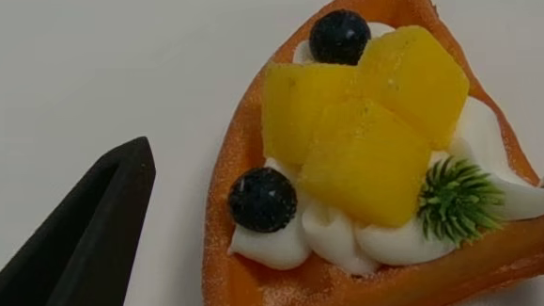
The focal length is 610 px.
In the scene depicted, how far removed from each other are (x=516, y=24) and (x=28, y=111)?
0.151 meters

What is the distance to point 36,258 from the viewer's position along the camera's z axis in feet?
0.301

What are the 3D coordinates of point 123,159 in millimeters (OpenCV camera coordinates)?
(-26, 1, 114)

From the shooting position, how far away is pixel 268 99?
0.123 metres

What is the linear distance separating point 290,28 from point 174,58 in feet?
0.123

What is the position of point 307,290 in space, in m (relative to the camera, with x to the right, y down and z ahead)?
(0.008, 0.028, 0.123)

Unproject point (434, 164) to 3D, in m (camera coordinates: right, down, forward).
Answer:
(0.032, 0.002, 0.116)

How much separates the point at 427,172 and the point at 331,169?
0.020m

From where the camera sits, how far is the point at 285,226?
0.120 metres

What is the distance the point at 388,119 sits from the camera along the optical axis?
111 millimetres

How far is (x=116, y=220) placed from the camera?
104 millimetres

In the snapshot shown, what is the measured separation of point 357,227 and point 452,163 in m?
0.022

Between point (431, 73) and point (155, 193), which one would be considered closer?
point (431, 73)

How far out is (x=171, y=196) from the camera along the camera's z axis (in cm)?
17.2

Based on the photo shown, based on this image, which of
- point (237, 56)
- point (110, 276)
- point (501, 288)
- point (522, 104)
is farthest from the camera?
point (237, 56)

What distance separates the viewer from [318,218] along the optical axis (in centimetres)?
11.7

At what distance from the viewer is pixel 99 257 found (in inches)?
3.77

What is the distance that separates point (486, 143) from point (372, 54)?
30 millimetres

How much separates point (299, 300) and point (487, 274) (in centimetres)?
4.1

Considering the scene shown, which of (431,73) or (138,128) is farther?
(138,128)

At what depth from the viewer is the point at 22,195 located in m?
0.179

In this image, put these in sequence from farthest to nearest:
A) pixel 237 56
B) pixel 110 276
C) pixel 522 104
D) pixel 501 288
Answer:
pixel 237 56
pixel 522 104
pixel 501 288
pixel 110 276

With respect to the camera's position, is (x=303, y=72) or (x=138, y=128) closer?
(x=303, y=72)
